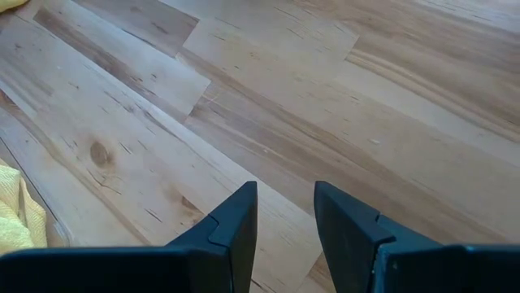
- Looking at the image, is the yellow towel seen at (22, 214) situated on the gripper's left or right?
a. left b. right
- a.
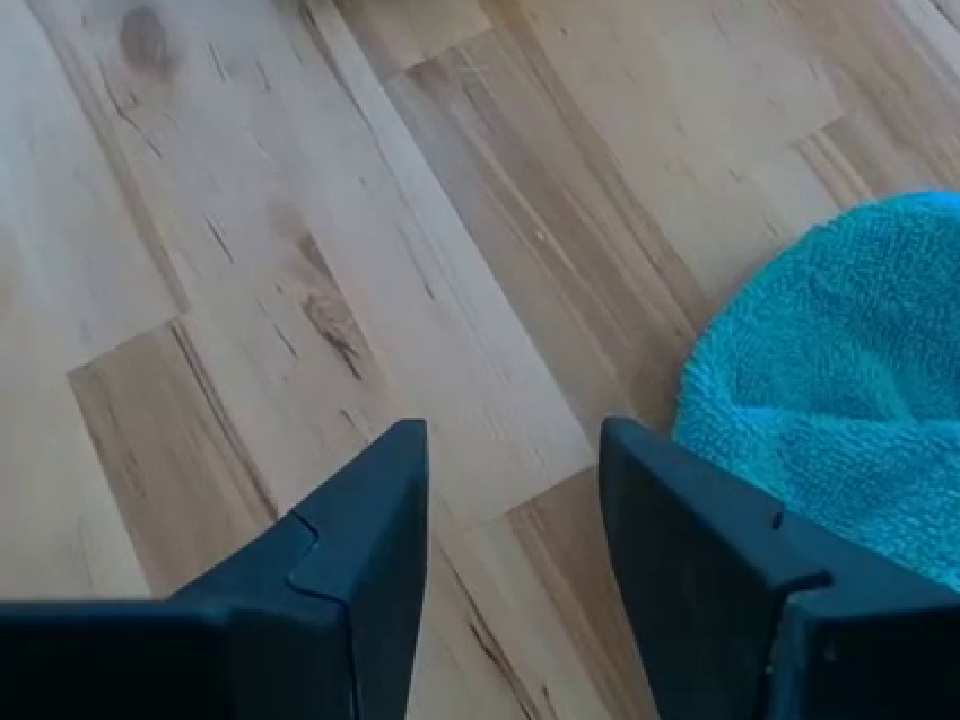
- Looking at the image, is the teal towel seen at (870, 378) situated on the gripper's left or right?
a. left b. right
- b.
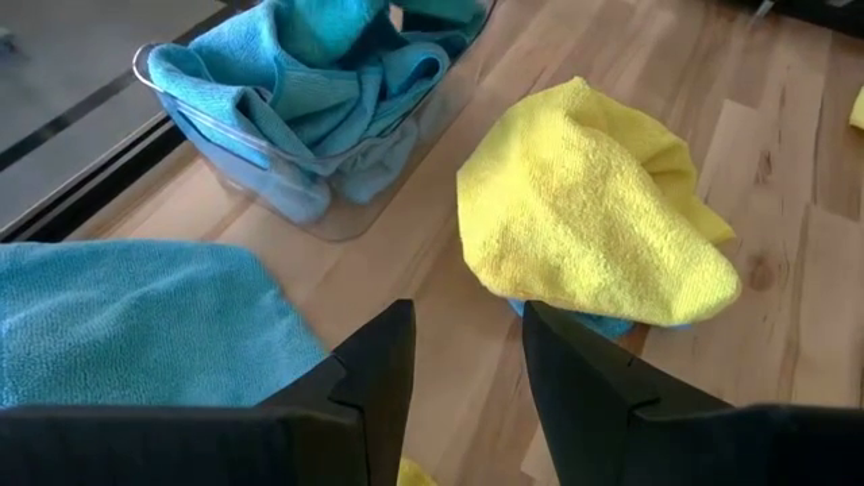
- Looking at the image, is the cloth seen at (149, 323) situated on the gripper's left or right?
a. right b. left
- b.
